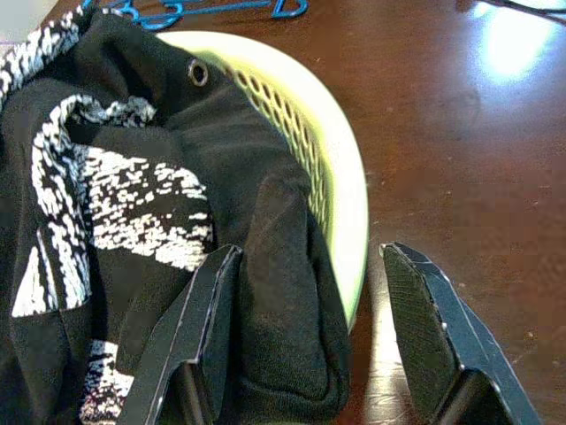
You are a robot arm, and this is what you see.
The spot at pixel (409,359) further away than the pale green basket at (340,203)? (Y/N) N
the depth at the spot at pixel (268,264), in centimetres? 10.0 centimetres
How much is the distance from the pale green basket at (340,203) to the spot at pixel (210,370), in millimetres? 92 millimetres
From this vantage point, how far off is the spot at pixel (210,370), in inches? 2.8 inches
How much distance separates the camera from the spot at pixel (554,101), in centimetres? 27.5 centimetres
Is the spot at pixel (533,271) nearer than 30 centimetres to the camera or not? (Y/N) Y
